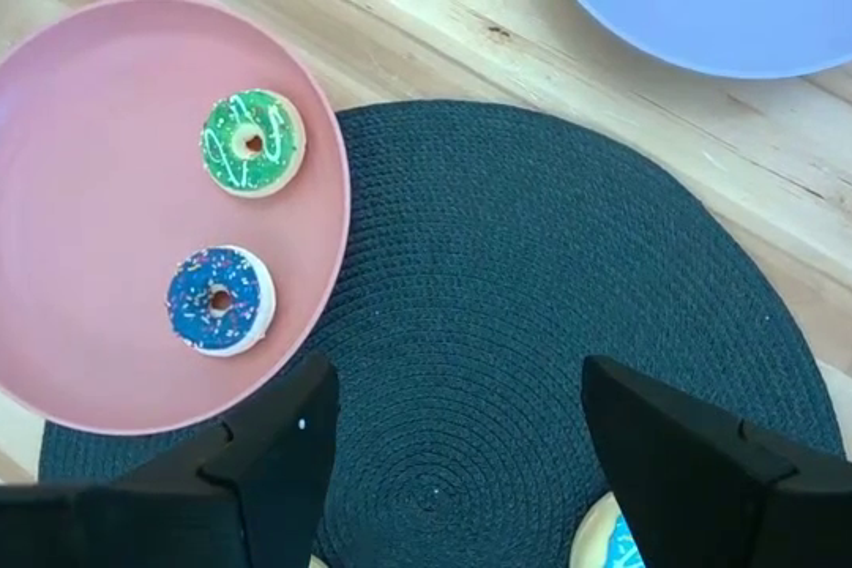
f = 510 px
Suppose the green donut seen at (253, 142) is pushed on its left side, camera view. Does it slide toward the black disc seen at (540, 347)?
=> yes
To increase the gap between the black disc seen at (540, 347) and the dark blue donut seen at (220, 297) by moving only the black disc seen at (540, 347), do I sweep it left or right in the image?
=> right
